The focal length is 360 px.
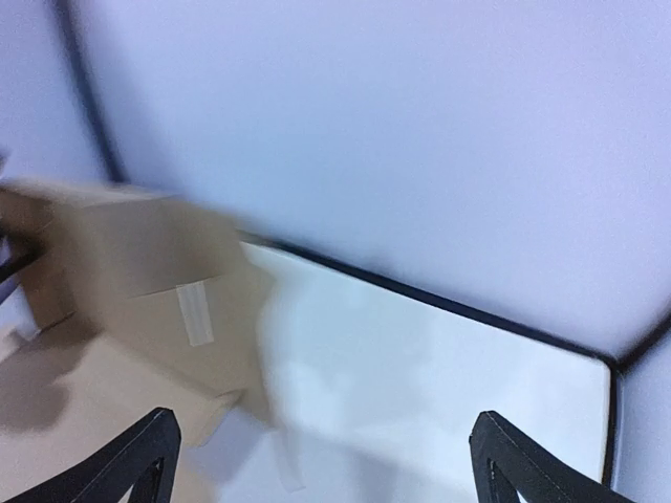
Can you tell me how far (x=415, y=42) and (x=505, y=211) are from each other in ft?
0.779

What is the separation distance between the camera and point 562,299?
0.461m

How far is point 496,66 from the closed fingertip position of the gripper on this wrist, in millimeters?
378

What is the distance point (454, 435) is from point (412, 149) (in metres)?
0.373

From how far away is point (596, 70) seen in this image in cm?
26.1

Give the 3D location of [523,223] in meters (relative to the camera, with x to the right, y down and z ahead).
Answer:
(0.258, -0.037, 0.421)

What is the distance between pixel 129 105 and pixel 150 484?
75.4cm

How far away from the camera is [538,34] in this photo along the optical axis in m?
0.270

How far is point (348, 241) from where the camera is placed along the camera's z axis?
1.965 ft

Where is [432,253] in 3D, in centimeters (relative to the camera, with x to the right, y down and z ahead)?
(16.1, 0.1, 52.9)

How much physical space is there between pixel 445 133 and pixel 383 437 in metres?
0.383

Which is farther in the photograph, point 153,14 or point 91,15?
point 91,15

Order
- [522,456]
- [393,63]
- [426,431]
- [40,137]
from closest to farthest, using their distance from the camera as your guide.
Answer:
[522,456] < [393,63] < [426,431] < [40,137]

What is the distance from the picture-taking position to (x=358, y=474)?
0.377 metres

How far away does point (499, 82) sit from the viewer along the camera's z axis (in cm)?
32.5

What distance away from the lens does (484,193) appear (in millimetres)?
423

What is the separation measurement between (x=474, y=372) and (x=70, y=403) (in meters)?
0.513

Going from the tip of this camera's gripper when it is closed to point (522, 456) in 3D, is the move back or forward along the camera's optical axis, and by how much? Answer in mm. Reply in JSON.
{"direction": "back", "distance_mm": 28}

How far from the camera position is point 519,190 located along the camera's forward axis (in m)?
0.395

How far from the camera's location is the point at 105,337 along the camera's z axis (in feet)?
1.145

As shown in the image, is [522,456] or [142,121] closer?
[522,456]

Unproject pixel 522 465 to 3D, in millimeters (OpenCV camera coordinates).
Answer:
(45, 49, 64)

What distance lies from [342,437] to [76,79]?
90.9 centimetres

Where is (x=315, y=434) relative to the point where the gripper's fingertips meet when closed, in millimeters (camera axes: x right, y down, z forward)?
(-14, 179, 322)

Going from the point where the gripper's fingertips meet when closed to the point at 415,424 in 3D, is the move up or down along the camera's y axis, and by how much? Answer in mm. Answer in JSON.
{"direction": "down", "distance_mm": 172}

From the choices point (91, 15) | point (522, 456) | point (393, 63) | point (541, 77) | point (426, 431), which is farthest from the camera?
point (91, 15)

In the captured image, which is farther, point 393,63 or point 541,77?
point 393,63
